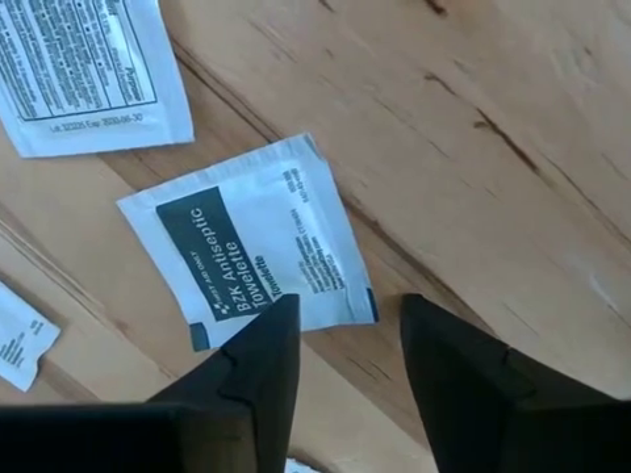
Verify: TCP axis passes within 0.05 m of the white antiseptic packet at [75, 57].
nope
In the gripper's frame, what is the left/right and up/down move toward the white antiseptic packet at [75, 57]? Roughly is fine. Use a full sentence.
In the gripper's frame, pointing the fingers straight at the white antiseptic packet at [75, 57] calls for a shift of 7 cm to the left and 6 cm up.
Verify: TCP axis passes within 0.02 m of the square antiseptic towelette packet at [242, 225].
nope
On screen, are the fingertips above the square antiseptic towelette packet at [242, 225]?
Nope.
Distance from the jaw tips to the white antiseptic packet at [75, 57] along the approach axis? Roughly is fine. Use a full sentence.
The approach-axis offset between the TCP and the white antiseptic packet at [75, 57] is 1 cm.
